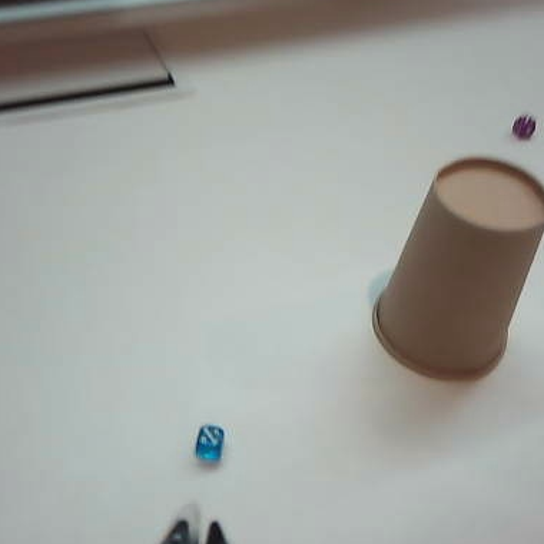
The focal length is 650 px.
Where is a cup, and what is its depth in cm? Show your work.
Position in the image: (444, 307)
Opposite edges: (420, 371), (514, 167)
Span in pixels = √((514 - 420)² + (371 - 167)²) = 225 px
Physical span ≈ 11.1 cm
Distance from the camera = focal length × physical span / span in pixels = 650 × 11.1 / 225 = 32.1 cm
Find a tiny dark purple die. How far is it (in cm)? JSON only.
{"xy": [524, 125], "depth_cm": 49.4}
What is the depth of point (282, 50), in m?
0.571
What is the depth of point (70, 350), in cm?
33.6
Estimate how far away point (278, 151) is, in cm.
46.9
